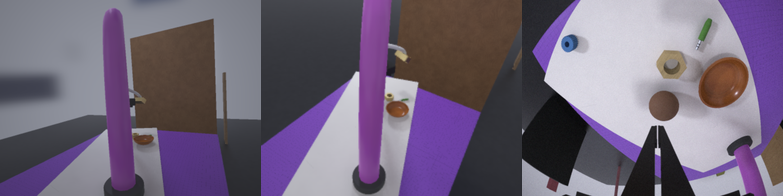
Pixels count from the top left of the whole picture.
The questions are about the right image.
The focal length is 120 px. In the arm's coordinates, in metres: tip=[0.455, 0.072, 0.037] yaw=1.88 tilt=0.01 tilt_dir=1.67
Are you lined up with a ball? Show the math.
Ball: at (663, 106)
Going straight down, the gripper lands at: (656, 102)
Offset right in the image ≈ 0.009 m
Offset up in the image ≈ -0.002 m
Image right, in the arm's axes = (cos(yaw), sin(yaw)) = (cos(1.88), sin(1.88)) = (-0.304, 0.953)
Image up, in the arm's axes = (-sin(yaw), cos(yaw)) = (-0.953, -0.304)
Move = offset right · image right + offset up · image up = 0.009 · (-0.304, 0.953) + (-0.002) · (-0.953, -0.304) = (-0.001, 0.009) m
Goal = tip + move = (0.455, 0.072) + (-0.001, 0.009) = (0.454, 0.081) m
Length of the move = √((-0.001)² + 0.009²) = 0.009 m
Lined up (within 0.02 m)? 0.009 < 0.02, so yes
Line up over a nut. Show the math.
Nut: at (673, 71)
Going straight down, the gripper lands at: (656, 102)
Offset right in the image ≈ 0.023 m
Offset up in the image ≈ 0.032 m
Image right, in the arm's axes = (cos(yaw), sin(yaw)) = (cos(1.88), sin(1.88)) = (-0.304, 0.953)
Image up, in the arm's axes = (-sin(yaw), cos(yaw)) = (-0.953, -0.304)
Move = offset right · image right + offset up · image up = 0.023 · (-0.304, 0.953) + 0.032 · (-0.953, -0.304) = (-0.037, 0.012) m
Goal = tip + move = (0.455, 0.072) + (-0.037, 0.012) = (0.418, 0.084) m
Length of the move = √((-0.037)² + 0.012²) = 0.039 m
Lined up to begin with (within 0.02 m)? 0.039 ≥ 0.02, so no
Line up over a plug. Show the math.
Plug: at (704, 32)
Going straight down, the gripper lands at: (656, 102)
Offset right in the image ≈ 0.058 m
Offset up in the image ≈ 0.084 m
Image right, in the arm's axes = (cos(yaw), sin(yaw)) = (cos(1.88), sin(1.88)) = (-0.304, 0.953)
Image up, in the arm's axes = (-sin(yaw), cos(yaw)) = (-0.953, -0.304)
Move = offset right · image right + offset up · image up = 0.058 · (-0.304, 0.953) + 0.084 · (-0.953, -0.304) = (-0.098, 0.030) m
Goal = tip + move = (0.455, 0.072) + (-0.098, 0.030) = (0.357, 0.102) m
Length of the move = √((-0.098)² + 0.030²) = 0.102 m
Lined up to begin with (within 0.02 m)? 0.102 ≥ 0.02, so no
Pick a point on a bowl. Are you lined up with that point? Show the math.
Bowl: at (723, 82)
Going straight down, the gripper lands at: (656, 102)
Offset right in the image ≈ 0.105 m
Offset up in the image ≈ 0.012 m
Image right, in the arm's axes = (cos(yaw), sin(yaw)) = (cos(1.88), sin(1.88)) = (-0.304, 0.953)
Image up, in the arm's axes = (-sin(yaw), cos(yaw)) = (-0.953, -0.304)
Move = offset right · image right + offset up · image up = 0.105 · (-0.304, 0.953) + 0.012 · (-0.953, -0.304) = (-0.043, 0.096) m
Goal = tip + move = (0.455, 0.072) + (-0.043, 0.096) = (0.412, 0.168) m
Length of the move = √((-0.043)² + 0.096²) = 0.105 m
Lined up (within 0.02 m)? 0.105 ≥ 0.02, so no
